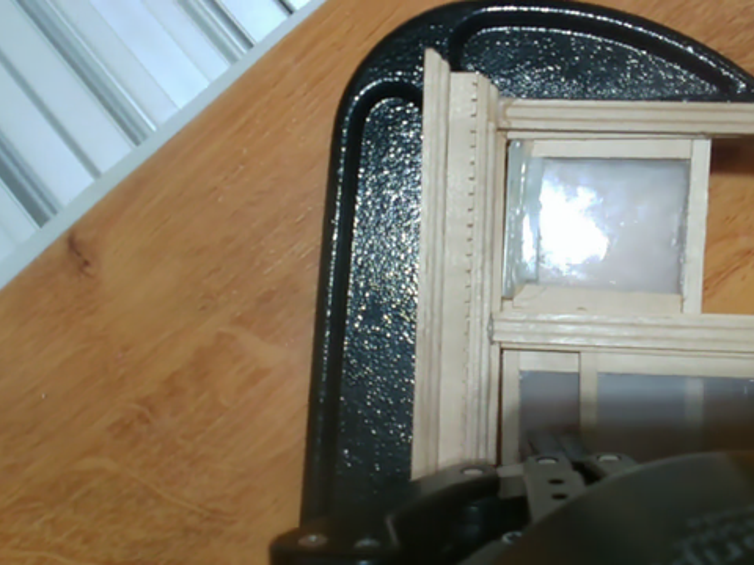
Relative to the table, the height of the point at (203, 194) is 0.00m.
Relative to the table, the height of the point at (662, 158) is 0.03m.
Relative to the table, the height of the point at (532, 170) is 0.03m.
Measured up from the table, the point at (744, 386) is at 0.03m.
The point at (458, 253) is 0.03m above the table.
